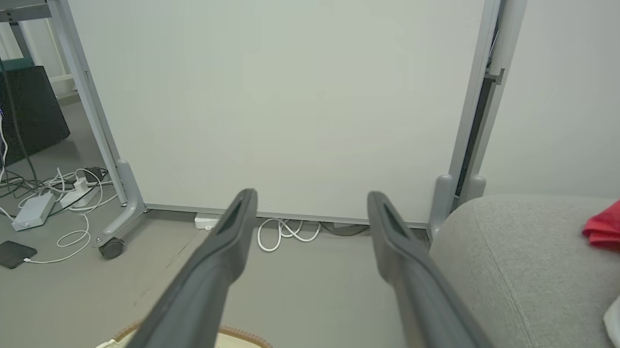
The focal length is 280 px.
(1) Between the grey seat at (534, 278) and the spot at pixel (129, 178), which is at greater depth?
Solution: spot at pixel (129, 178)
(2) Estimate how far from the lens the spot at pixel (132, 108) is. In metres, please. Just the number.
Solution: 0.783
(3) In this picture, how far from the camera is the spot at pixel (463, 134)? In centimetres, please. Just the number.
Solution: 66.5
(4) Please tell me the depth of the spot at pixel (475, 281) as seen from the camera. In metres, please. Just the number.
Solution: 0.329
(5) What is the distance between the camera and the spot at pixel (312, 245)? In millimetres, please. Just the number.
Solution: 851
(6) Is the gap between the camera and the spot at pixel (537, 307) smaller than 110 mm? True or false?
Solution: False
